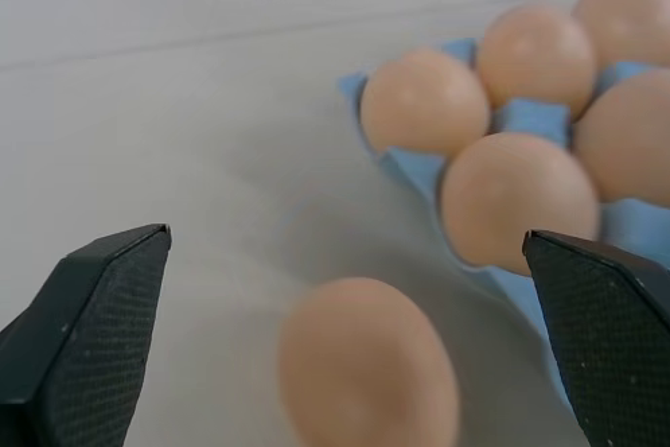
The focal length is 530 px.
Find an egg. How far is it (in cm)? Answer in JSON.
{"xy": [367, 379], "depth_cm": 10.5}
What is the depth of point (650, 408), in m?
0.066
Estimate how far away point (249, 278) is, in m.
0.160
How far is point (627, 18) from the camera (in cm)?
18.5
